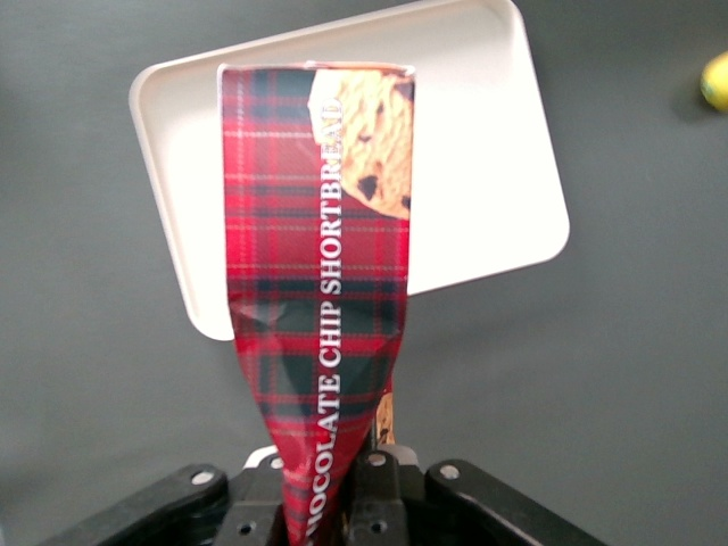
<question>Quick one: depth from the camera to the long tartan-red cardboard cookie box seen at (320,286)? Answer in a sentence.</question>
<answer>The long tartan-red cardboard cookie box seen at (320,286) is at a depth of 3.5 inches.</answer>
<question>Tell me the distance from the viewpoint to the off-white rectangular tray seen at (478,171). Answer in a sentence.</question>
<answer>The off-white rectangular tray seen at (478,171) has a depth from the camera of 16.8 inches.</answer>
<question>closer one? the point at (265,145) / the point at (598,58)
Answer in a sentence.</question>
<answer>Measured from the camera, the closer of the point at (265,145) and the point at (598,58) is the point at (265,145).</answer>
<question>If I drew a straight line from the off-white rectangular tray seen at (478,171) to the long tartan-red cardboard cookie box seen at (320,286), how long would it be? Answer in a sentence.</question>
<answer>The straight-line distance between the off-white rectangular tray seen at (478,171) and the long tartan-red cardboard cookie box seen at (320,286) is 14.7 inches.</answer>
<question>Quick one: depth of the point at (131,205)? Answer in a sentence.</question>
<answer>The point at (131,205) has a depth from the camera of 16.4 inches.</answer>
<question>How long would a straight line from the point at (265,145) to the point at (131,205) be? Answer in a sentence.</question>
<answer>In the real scene, the point at (265,145) and the point at (131,205) are separated by 15.4 inches, point to point.</answer>
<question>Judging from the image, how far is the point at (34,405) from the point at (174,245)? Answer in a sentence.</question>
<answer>The estimated distance from the point at (174,245) to the point at (34,405) is 8.1 inches.</answer>
